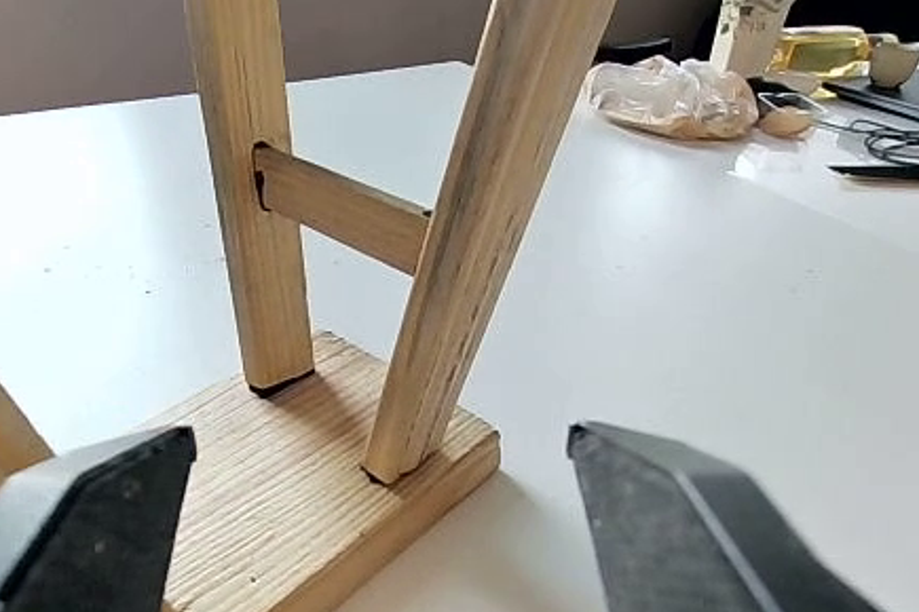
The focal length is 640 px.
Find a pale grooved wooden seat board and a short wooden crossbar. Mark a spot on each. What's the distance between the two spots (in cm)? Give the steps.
Pale grooved wooden seat board: at (271, 513), depth ≈ 25.2 cm
Short wooden crossbar: at (343, 212), depth ≈ 23.2 cm
Difference across the image ≈ 11.7 cm
Depth difference = 25.2 - 23.2 = 2.0 cm
Straight-line distance = sqrt(difference across the image^2 + depth difference^2) = sqrt(11.7^2 + 2.0^2) = 11.9 cm
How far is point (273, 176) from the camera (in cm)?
24.6
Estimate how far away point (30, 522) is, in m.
0.067
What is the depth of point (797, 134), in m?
0.679
